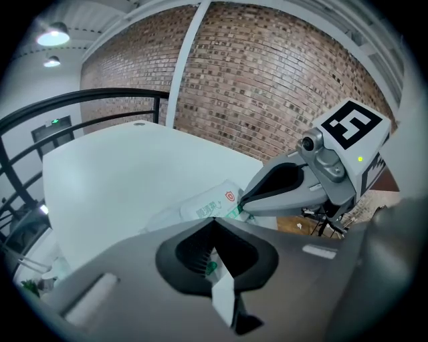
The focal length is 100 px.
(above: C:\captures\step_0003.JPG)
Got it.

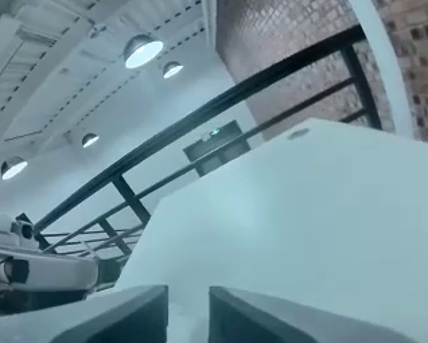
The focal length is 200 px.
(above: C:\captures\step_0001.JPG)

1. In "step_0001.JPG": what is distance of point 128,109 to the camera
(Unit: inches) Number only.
223.8
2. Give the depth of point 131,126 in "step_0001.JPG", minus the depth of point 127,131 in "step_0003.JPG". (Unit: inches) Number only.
214.6
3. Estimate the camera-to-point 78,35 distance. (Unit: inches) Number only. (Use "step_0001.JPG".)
83.4
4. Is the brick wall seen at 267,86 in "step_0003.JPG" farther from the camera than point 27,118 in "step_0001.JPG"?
no
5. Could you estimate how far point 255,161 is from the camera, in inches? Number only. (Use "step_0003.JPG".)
19.0
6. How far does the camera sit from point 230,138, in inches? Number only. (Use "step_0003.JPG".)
44.3
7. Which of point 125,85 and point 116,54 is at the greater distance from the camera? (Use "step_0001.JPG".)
point 125,85
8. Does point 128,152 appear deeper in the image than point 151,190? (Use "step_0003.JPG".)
yes
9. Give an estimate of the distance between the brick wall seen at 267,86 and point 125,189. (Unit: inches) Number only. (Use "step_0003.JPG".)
49.4
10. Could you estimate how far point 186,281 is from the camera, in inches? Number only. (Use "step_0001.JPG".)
10.9
